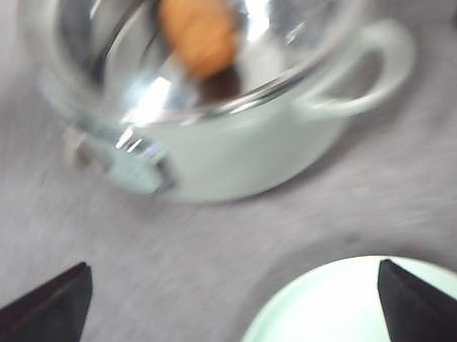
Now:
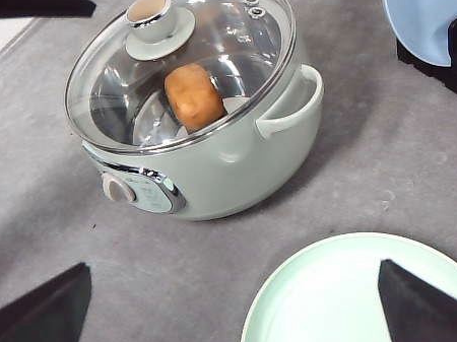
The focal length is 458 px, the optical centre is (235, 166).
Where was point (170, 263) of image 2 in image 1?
[141, 247]
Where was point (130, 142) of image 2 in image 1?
[100, 79]
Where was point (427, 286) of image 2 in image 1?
on the gripper
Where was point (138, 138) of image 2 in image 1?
[112, 74]
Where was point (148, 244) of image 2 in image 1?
[114, 216]
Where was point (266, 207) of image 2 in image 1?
[271, 194]
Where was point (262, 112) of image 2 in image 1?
[307, 89]
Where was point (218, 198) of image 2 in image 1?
[220, 185]
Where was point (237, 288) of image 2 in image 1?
[226, 295]
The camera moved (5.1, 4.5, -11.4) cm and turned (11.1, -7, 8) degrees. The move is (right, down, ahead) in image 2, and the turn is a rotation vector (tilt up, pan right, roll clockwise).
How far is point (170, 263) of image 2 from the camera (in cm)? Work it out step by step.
Same point in image 1: (141, 247)
Lens distortion: small
Corrected for the turn = (141, 247) rotated by (-11.1, 7, -8) degrees = (213, 350)
Parallax in y = 350 − 263 = 87 px
Pixels from centre = 350 − 166 = 184 px
Depth = (focal length × move down − pixels from centre × move ahead) / parallax = (458 × 4.5 − 184 × (-11.4)) / 87 = (2061 − (-2097.6)) / 87 = 4158.6 / 87 = 47.8 cm
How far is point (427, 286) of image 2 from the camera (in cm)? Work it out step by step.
Same point in image 1: it moves with the camera, so can't triangulate
Depth ≈ 11.0 cm
